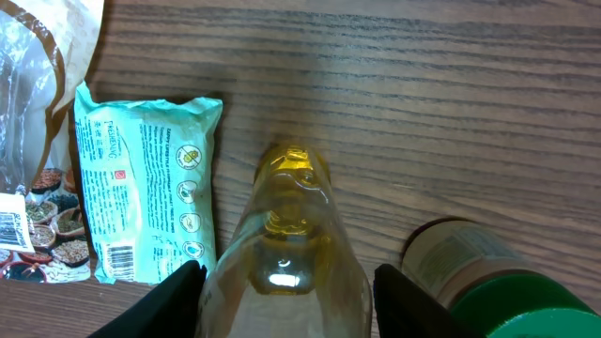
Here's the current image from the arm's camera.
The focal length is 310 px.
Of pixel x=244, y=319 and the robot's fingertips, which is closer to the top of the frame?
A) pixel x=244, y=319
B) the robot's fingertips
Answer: B) the robot's fingertips
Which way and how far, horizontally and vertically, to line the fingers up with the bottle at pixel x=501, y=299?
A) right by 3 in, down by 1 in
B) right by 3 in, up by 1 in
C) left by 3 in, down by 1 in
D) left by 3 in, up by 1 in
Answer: A) right by 3 in, down by 1 in
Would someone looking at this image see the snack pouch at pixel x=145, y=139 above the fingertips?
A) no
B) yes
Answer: B) yes
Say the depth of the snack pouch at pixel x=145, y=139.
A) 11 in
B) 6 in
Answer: B) 6 in
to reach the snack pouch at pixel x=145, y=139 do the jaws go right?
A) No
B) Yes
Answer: A) No
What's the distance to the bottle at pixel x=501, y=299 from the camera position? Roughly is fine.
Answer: 5 in
